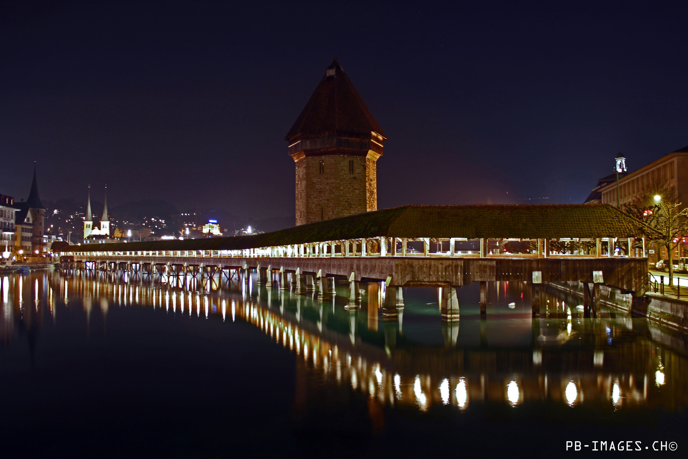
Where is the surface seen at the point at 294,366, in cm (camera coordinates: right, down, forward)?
(-164, 450, 1680)

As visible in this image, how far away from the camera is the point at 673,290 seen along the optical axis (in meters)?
22.3

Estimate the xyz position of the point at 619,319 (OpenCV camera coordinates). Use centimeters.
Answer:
(1255, 409, 2328)

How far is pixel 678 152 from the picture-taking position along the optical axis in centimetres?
4622

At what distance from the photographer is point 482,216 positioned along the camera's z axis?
22125mm

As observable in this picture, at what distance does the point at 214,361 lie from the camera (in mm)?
17859

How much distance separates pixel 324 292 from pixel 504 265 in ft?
50.1

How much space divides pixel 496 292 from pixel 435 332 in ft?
74.1

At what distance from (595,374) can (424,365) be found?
4.94m

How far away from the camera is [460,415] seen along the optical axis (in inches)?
462

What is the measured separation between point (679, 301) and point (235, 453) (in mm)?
17531

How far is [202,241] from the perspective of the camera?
206ft

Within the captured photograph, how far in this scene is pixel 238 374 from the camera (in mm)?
16062

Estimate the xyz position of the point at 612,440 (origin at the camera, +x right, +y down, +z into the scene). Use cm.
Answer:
(544, 428, 1036)

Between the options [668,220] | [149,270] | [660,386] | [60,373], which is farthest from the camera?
[149,270]

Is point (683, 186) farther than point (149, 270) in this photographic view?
No

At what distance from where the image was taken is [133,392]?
1412cm

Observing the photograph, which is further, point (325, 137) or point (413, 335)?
point (325, 137)

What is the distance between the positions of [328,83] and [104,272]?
51619mm

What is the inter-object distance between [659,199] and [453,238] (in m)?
11.4

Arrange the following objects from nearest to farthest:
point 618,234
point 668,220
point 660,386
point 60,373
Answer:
point 660,386
point 60,373
point 618,234
point 668,220

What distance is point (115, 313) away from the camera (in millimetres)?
31109

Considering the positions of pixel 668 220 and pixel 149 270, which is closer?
pixel 668 220
